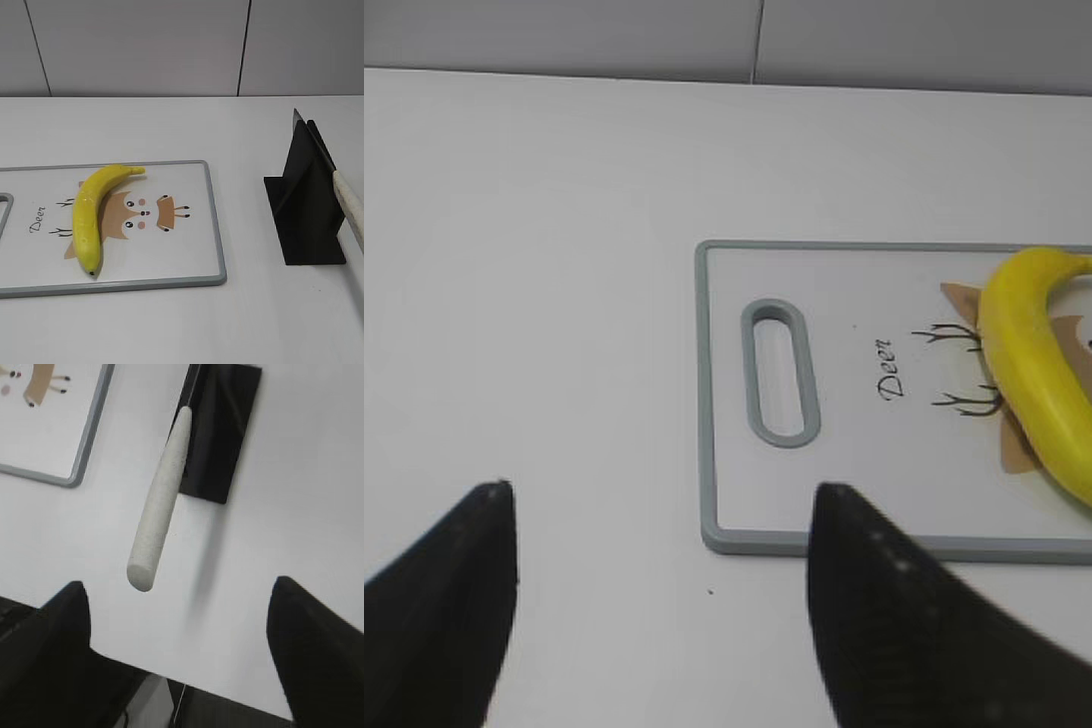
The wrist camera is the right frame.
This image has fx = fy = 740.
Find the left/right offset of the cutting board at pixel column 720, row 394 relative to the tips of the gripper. I'd say 3.8 cm right.
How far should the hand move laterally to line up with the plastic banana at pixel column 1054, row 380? Looks like 20.9 cm right.
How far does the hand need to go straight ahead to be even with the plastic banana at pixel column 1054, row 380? 26.2 cm from the fingertips.
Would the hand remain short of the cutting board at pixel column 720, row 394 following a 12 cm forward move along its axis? Yes.
